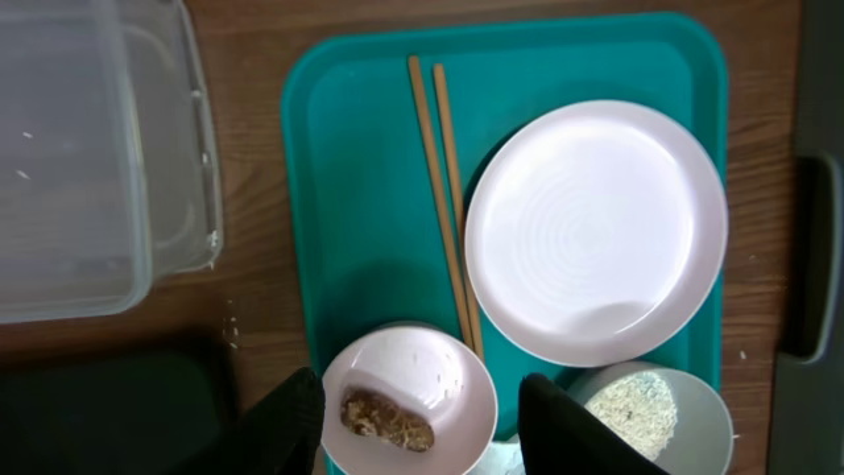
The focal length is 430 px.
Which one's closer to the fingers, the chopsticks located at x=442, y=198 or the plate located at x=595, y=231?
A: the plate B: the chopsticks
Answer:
B
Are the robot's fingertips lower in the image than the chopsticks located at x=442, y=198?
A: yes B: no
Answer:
A
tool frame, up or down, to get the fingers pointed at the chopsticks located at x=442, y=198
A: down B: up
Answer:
A
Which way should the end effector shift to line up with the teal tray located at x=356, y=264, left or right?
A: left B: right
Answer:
A
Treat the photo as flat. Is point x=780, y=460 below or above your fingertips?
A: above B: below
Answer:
B
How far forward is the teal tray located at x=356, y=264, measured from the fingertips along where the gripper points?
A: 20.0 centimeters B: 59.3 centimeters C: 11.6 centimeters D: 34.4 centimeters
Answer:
A
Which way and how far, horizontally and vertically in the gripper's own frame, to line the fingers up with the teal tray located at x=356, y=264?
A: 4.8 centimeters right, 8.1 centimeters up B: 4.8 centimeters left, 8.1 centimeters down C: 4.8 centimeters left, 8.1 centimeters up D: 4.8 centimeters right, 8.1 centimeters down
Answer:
B
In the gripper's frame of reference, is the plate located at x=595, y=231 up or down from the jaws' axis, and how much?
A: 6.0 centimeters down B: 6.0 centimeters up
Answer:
A
